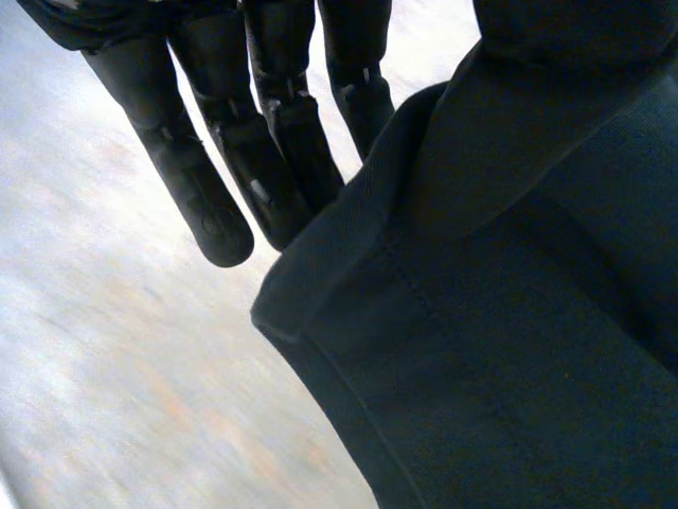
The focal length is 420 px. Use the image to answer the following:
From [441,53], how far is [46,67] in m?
0.775

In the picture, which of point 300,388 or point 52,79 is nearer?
point 300,388

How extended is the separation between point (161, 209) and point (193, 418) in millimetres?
334

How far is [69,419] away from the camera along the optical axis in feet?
1.905

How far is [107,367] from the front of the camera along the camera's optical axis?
0.600 m

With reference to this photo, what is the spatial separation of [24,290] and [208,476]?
0.432 m

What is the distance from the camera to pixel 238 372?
57.2cm

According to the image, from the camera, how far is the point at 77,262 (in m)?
0.669

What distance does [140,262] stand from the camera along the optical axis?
0.654 m

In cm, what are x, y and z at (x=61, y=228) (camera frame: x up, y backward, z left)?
(5.0, -69.6, 46.9)

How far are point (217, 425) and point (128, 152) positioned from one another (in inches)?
19.32

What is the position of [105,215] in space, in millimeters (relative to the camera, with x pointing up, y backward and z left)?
(71, -691, 392)

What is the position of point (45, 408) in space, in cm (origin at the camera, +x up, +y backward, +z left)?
(-21.6, -59.1, 42.3)

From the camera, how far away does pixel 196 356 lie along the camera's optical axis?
0.588m

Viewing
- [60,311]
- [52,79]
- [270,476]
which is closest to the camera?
[270,476]

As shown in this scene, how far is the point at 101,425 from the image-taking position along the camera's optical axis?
57.1cm

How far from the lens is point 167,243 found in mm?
659

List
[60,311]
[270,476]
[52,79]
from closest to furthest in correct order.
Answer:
[270,476] < [60,311] < [52,79]

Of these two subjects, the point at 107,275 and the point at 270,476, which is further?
the point at 107,275

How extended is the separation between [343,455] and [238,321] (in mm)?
232

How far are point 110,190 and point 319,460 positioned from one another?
552 millimetres

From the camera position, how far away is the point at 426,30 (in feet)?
2.588

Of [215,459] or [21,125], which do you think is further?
[21,125]
